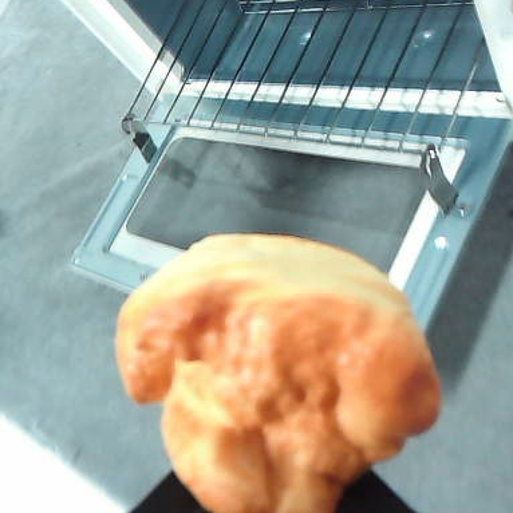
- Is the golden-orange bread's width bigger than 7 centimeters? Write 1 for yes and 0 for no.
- 0
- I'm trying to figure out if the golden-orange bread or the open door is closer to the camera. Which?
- The golden-orange bread.
